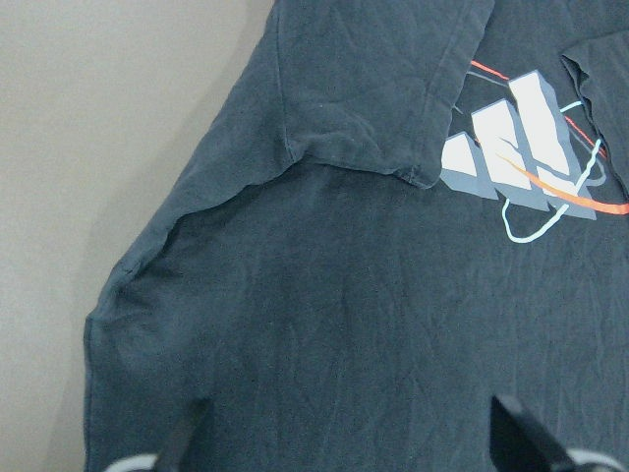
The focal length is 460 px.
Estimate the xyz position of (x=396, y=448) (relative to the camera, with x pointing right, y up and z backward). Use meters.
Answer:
(0.049, -0.127, -0.275)

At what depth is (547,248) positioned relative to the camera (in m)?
0.35

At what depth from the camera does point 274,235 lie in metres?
0.27

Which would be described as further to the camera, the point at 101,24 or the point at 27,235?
the point at 101,24

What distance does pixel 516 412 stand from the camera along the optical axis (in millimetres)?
131

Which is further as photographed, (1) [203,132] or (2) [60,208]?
(1) [203,132]

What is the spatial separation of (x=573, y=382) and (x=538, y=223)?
0.12m

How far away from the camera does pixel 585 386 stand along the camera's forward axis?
1.119 ft

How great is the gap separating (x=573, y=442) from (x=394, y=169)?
0.780 ft

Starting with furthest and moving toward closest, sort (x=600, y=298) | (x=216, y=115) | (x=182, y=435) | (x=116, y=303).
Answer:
(x=600, y=298) → (x=216, y=115) → (x=116, y=303) → (x=182, y=435)

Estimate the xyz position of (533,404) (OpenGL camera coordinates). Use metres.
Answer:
(0.153, -0.117, -0.321)

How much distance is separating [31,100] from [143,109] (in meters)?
0.06

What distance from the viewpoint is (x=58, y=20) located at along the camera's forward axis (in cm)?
24.9

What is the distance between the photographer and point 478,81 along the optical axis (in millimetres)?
346

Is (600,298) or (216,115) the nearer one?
(216,115)

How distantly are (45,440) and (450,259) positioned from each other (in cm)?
25.5

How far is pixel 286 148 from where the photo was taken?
25.9 cm

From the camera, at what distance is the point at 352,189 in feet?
0.98

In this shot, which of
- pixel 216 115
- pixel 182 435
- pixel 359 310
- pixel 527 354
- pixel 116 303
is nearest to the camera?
pixel 182 435

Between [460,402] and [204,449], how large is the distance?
0.23 metres

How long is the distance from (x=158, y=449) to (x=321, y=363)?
0.321 ft

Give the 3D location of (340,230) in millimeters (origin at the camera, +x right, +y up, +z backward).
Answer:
(16, 5, -292)

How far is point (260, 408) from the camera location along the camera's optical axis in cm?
25.4
